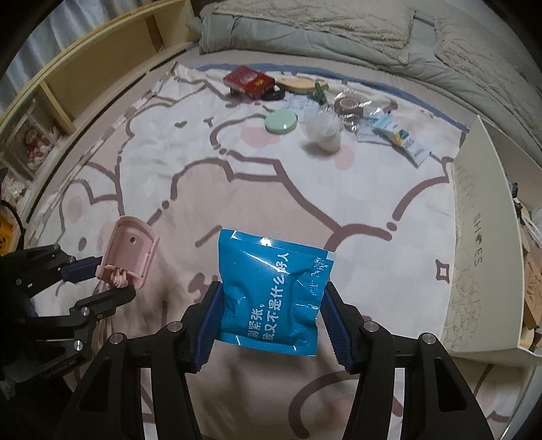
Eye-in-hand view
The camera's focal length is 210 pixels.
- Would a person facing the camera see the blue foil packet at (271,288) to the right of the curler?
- no
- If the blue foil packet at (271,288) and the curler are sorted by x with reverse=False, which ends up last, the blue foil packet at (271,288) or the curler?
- the blue foil packet
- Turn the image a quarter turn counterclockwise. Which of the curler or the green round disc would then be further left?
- the green round disc
